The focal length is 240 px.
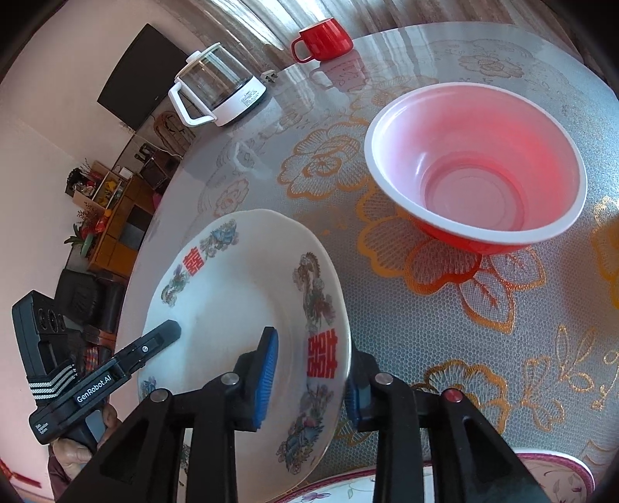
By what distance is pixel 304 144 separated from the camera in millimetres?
228

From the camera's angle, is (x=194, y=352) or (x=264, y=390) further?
(x=194, y=352)

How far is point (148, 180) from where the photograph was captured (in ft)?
6.81

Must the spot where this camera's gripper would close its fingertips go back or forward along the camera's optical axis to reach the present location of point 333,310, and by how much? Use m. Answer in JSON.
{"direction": "back", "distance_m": 0.027}

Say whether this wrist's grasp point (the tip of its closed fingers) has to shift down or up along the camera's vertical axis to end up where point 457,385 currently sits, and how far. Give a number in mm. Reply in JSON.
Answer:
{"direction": "down", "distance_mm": 19}

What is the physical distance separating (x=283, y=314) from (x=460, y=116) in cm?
16.5

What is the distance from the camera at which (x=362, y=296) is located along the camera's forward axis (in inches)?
5.24

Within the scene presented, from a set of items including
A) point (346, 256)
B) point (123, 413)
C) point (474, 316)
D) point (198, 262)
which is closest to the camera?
point (474, 316)

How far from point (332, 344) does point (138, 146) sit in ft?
9.01

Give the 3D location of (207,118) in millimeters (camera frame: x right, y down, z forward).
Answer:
(-190, -300, 371)

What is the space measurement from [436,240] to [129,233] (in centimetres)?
329.4

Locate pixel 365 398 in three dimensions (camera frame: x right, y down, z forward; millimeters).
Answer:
(21, 44, 71)

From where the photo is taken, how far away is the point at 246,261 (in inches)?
6.68

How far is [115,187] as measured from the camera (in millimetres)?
2152

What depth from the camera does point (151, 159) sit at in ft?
5.95

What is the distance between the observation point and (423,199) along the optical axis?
0.12m

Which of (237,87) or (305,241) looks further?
(237,87)

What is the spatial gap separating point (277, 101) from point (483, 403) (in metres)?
0.46

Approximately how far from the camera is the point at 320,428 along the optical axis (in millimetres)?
87

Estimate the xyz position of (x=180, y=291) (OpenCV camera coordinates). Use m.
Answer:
(-0.109, 0.019, 0.190)

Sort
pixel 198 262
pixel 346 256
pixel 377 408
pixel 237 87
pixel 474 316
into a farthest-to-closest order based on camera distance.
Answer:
pixel 237 87 → pixel 198 262 → pixel 346 256 → pixel 474 316 → pixel 377 408

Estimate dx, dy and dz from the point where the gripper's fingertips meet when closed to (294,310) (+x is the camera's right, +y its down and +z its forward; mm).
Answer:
(-6, -14, 6)

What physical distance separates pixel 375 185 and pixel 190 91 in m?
0.41

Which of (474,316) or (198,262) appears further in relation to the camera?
(198,262)

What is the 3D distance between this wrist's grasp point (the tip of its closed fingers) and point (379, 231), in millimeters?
78

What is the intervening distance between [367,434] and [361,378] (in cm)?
5.1

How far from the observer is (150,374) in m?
0.15
